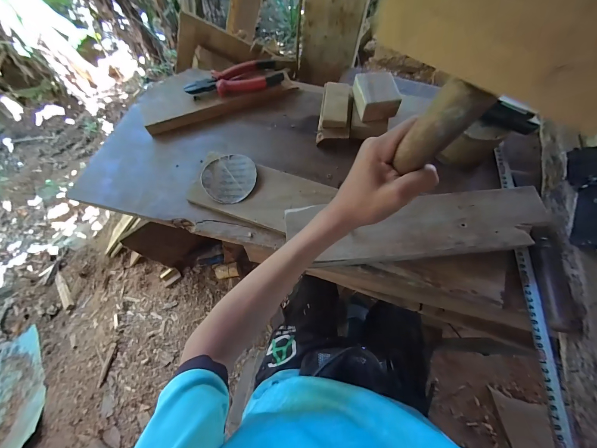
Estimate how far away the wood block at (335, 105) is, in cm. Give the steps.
Opposite edges: (337, 82), (333, 128)
Actual span across the line of sight ≈ 8.3 cm
Span in the image = √((337 - 333)² + (128 - 82)²) = 46 px
Focal length ≈ 260 px
Distance from the camera = focal length × actual span / span in the image = 260 × 8.3 / 46 = 46.9 cm
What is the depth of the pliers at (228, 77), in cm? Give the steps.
Opposite edges: (183, 89), (278, 70)
Actual span across the line of sight ≈ 19.2 cm
Span in the image = √((278 - 183)² + (89 - 70)²) = 97 px
Distance from the camera = focal length × actual span / span in the image = 260 × 19.2 / 97 = 51.5 cm
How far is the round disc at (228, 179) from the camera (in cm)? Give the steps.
Opposite edges: (199, 178), (257, 178)
Actual span across the line of sight ≈ 9.5 cm
Span in the image = 257 - 199 = 58 px
Distance from the camera = focal length × actual span / span in the image = 260 × 9.5 / 58 = 42.6 cm
